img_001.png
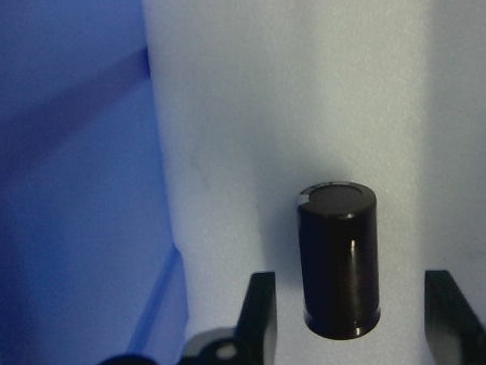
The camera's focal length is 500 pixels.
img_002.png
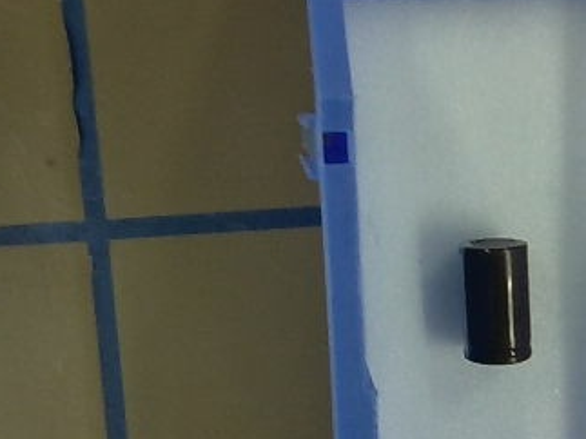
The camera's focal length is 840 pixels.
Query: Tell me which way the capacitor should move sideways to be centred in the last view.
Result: left
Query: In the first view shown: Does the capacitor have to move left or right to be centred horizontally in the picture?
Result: left
